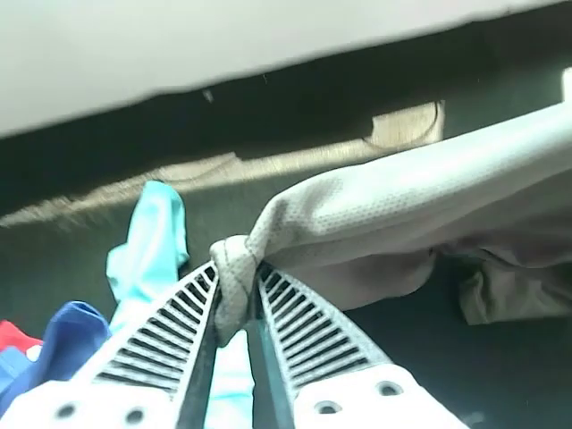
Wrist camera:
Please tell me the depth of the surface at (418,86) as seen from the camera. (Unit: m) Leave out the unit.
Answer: 0.460
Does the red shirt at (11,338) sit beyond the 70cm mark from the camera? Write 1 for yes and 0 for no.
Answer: 0
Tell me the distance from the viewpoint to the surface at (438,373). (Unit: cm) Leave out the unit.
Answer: 33.3
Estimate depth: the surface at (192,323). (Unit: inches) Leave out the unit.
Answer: 3.9
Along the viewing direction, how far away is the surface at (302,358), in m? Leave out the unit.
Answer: 0.089
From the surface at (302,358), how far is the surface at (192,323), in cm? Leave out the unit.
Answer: 3.0
